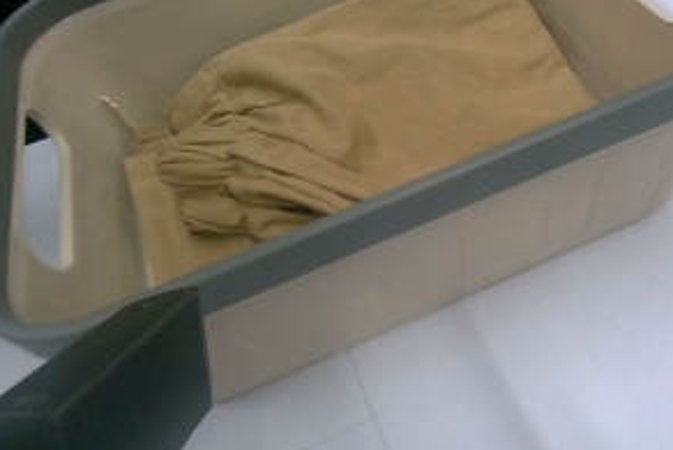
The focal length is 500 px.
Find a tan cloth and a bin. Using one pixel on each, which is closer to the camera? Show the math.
Tan cloth: at (351, 102), depth ≈ 23.7 cm
Bin: at (432, 241), depth ≈ 16.0 cm
Compare the depths: 16.0 < 23.7
Answer: bin
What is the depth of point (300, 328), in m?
0.174
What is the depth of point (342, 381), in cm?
20.2
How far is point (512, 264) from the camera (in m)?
0.200
